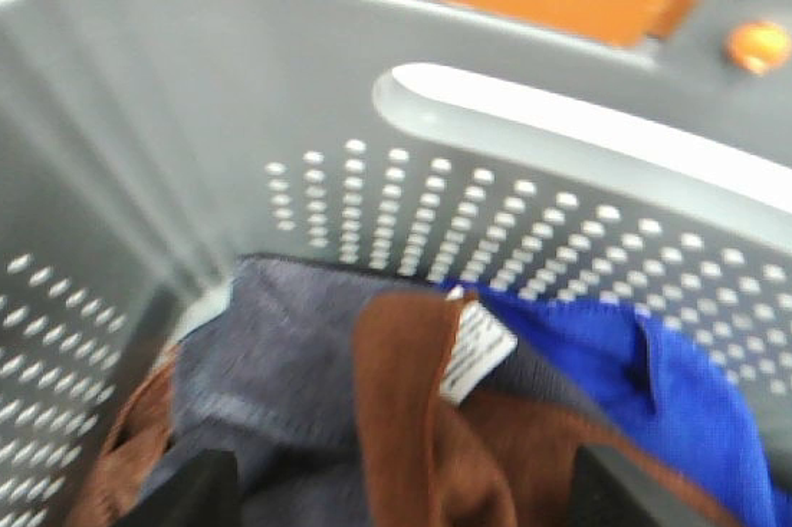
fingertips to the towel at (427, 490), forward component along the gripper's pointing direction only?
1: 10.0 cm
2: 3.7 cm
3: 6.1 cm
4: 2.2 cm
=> 2: 3.7 cm
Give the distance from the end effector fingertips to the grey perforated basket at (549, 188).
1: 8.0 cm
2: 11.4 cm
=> 1: 8.0 cm
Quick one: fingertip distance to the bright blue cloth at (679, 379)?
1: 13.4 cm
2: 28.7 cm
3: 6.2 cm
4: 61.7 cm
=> 1: 13.4 cm
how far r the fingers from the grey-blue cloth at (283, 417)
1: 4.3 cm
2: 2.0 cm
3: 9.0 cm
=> 3: 9.0 cm
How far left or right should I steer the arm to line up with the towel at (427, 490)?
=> right: 0.6 cm
